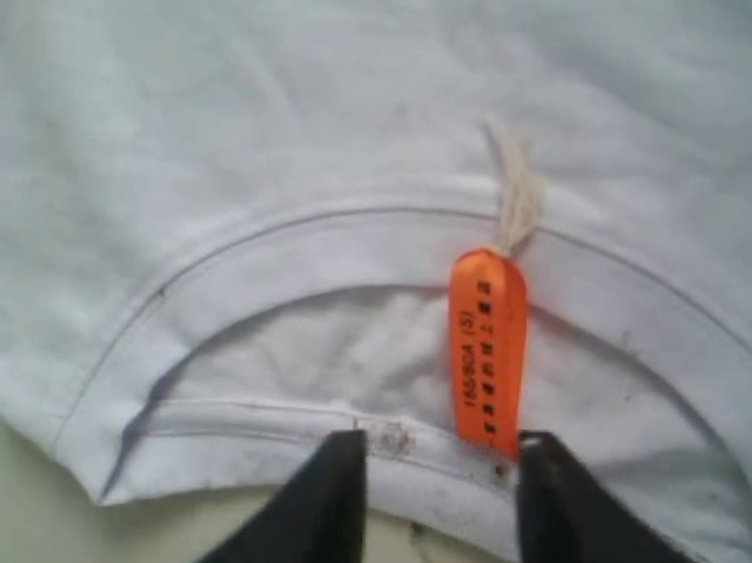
Operator: What's the hand-relative offset to the T-shirt at (249, 186) (inches)?
Robot: 1.9 in left, 1.5 in up and 2.6 in forward in the gripper frame.
